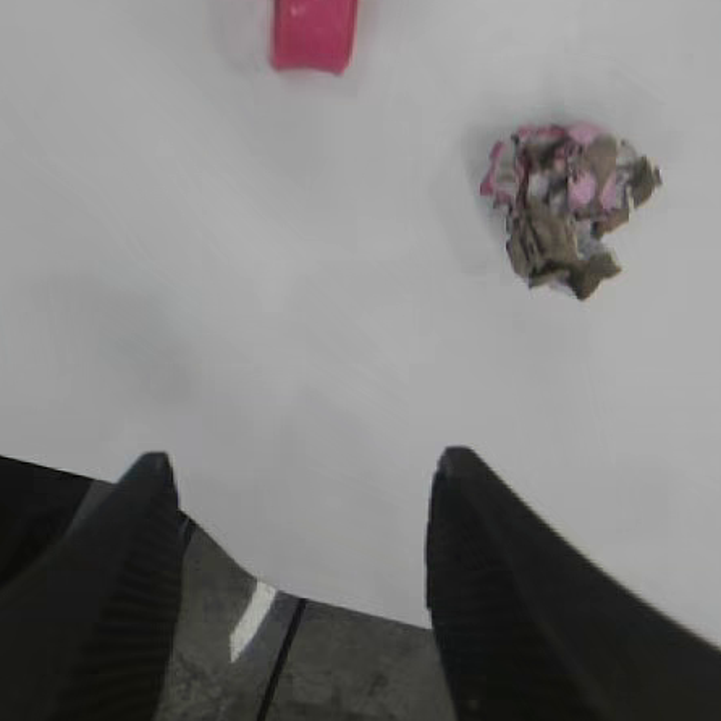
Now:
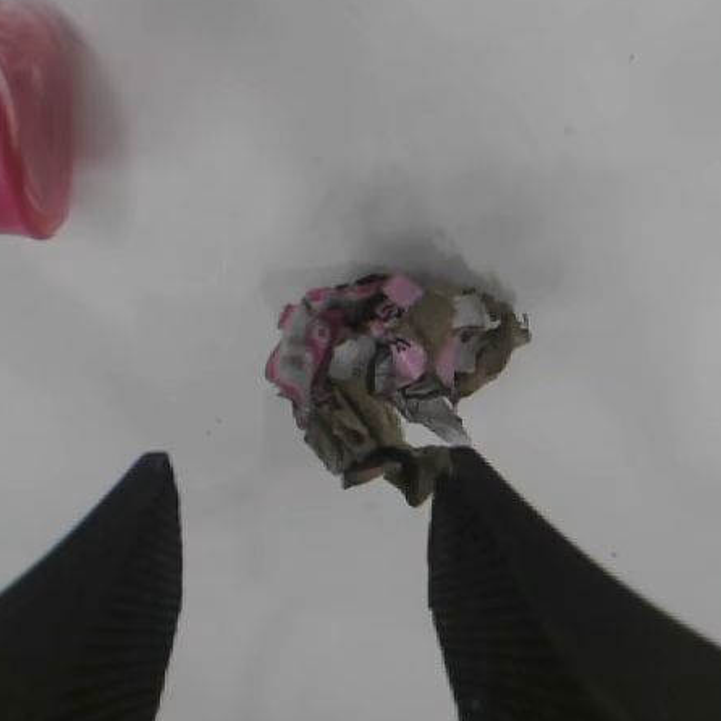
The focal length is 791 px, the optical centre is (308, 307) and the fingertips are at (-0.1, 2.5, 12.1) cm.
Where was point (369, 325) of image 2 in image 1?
[554, 162]
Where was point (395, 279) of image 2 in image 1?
[577, 125]
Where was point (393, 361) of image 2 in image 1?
[569, 191]
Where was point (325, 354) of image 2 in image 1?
[524, 180]
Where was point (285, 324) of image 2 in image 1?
[496, 154]
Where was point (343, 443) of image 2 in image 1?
[529, 254]
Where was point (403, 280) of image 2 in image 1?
[583, 125]
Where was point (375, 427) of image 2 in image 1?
[554, 241]
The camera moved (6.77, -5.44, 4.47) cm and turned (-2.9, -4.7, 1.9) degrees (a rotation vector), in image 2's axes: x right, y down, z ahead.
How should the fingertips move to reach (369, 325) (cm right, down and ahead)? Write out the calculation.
In image 1: (554, 162)
Lens distortion: small
With the camera's turn undone = (554, 162) rotated by (2.9, 4.7, -1.9) degrees = (625, 106)
Shift in x = 625 - 369 = 256 px
Pixels from centre = 625 - 308 = 317 px
Depth = (focal length * move right - pixels from centre * move ahead) / shift = (791 * 6.77 - 317 * 4.47) / 256 = (5355.07 - 1416.99) / 256 = 3938.08 / 256 = 15.4 cm
Right of the camera = (x - centre x) * depth / focal length = (369 - 308) * 15.4 / 791 = 1.2 cm
Down from the camera = (y - centre y) * depth / focal length = (325 - 307) * 15.4 / 791 = 0.4 cm
Offset = (right, down, depth) - fingertips = (1.2, 0.4, 15.4) - (-0.1, 2.5, 12.1) = (1.3, -2.1, 3.3) cm
Between the fingers? no
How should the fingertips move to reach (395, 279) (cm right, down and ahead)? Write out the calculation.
In image 1: (577, 125)
Lens distortion: small
With the camera's turn undone = (577, 125) rotated by (2.9, 4.7, -1.9) degrees = (649, 65)
Shift in x = 649 - 395 = 254 px
Pixels from centre = 649 - 308 = 341 px
Depth = (focal length * move right - pixels from centre * move ahead) / shift = (791 * 6.77 - 341 * 4.47) / 254 = (5355.07 - 1524.27) / 254 = 3830.8 / 254 = 15.1 cm
Right of the camera = (x - centre x) * depth / focal length = (395 - 308) * 15.1 / 791 = 1.7 cm
Down from the camera = (y - centre y) * depth / focal length = (279 - 307) * 15.1 / 791 = -0.5 cm
Offset = (right, down, depth) - fingertips = (1.7, -0.5, 15.1) - (-0.1, 2.5, 12.1) = (1.8, -3.0, 3.0) cm
Between the fingers? no
